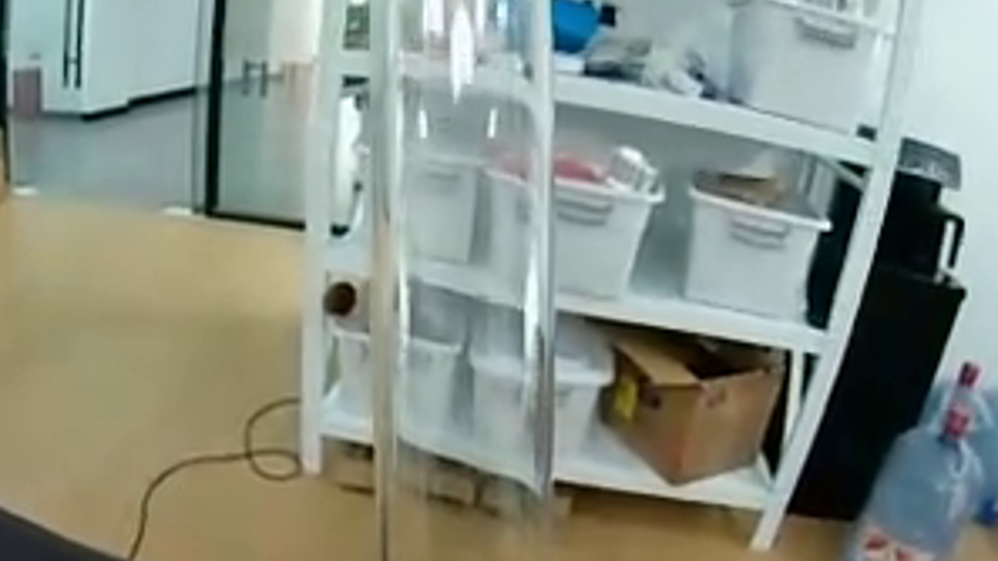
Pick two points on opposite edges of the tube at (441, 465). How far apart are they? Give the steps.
True size ≈ 2.4 cm
Opposite edges: (378, 465), (552, 465)
Size in pixels = 552 - 378 = 174 px
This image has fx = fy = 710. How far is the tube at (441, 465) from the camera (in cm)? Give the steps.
Distance = focal length × true size / size in pixels = 710 × 2.4 / 174 = 9.8 cm
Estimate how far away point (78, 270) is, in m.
2.676
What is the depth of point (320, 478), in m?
1.722
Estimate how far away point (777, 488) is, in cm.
156.1
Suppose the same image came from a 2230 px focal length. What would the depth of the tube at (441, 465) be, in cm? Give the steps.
Distance = focal length × true size / size in pixels = 2230 × 2.4 / 174 = 30.8 cm
